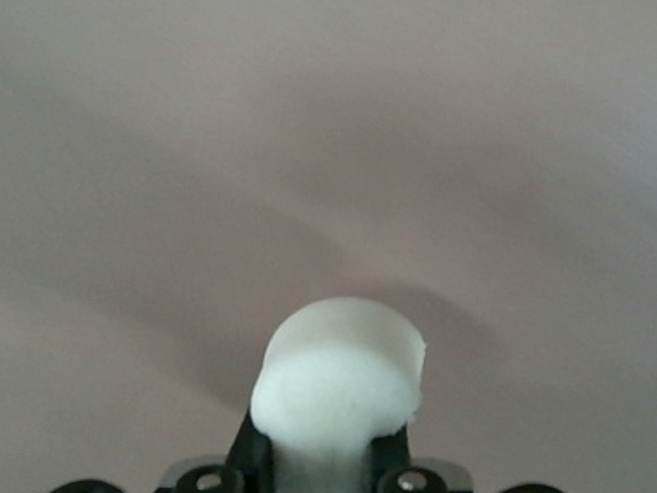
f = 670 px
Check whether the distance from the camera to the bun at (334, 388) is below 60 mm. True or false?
False
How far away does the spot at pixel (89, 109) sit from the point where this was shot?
Approximately 189 mm
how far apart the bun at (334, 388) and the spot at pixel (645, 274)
Approximately 107 mm
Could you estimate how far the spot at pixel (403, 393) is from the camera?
Approximately 142 mm
